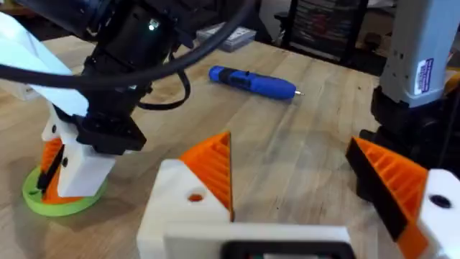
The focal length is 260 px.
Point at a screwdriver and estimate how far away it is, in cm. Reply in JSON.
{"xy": [274, 87], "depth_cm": 58.9}
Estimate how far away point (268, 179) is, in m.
0.395
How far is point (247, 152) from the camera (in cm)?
44.0
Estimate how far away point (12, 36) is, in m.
0.175
